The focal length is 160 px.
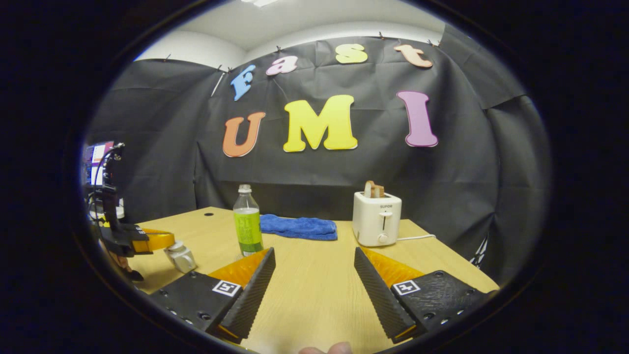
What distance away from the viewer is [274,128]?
74.9cm

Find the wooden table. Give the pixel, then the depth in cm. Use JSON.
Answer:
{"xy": [314, 295], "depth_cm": 22.0}

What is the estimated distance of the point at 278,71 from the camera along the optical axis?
2.498 feet

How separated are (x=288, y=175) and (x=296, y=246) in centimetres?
39.5

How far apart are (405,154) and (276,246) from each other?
55.4 cm

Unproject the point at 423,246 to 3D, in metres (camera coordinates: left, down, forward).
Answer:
(-0.321, 0.174, 0.357)

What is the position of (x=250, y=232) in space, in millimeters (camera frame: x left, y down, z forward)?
(122, 91, 301)

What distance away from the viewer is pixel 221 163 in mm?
886

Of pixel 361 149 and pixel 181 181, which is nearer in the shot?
pixel 361 149

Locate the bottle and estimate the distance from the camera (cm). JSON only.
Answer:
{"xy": [248, 226], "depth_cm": 29.9}

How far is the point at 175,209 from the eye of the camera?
824 mm

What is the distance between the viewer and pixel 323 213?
68.6 cm

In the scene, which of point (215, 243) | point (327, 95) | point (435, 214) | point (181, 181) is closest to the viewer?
point (215, 243)

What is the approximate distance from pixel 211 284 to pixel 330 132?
678mm

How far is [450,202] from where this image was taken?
456 mm

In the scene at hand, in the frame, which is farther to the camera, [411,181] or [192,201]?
[192,201]

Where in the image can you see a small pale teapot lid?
(176, 247)

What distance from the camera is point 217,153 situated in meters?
0.90

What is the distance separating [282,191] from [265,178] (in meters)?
0.12

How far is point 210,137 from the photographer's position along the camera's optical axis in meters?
0.93

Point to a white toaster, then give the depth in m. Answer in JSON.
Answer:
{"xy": [377, 219], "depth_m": 0.373}
